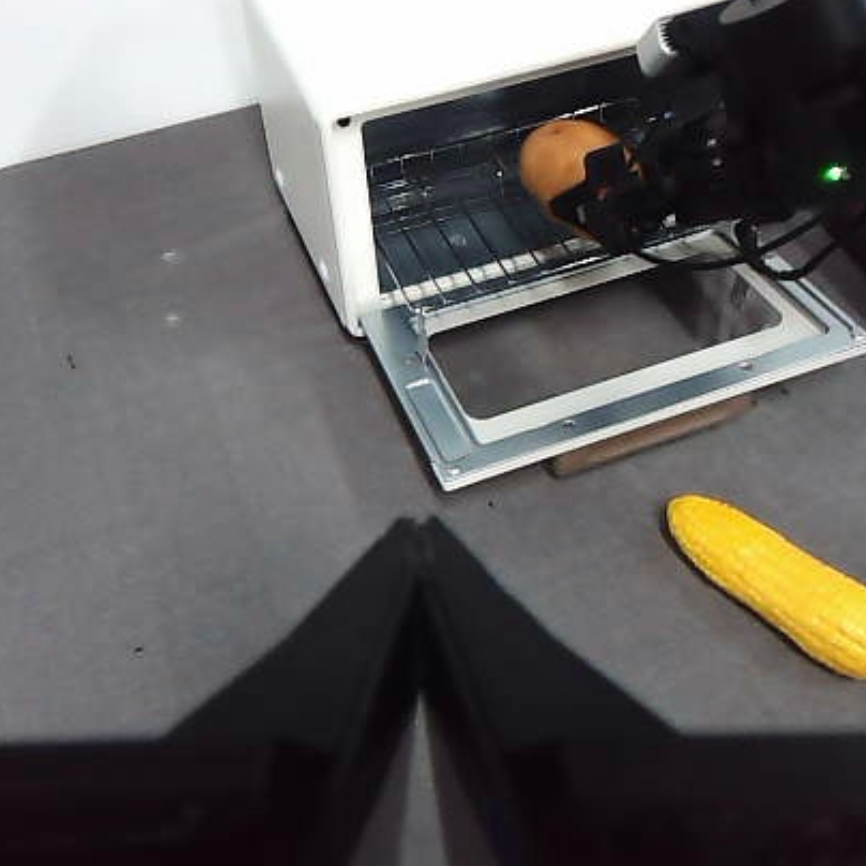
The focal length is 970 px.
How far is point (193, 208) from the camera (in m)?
0.813
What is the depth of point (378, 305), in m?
0.655
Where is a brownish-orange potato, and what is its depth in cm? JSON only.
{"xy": [556, 148], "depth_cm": 64.8}
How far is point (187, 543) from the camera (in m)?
0.584
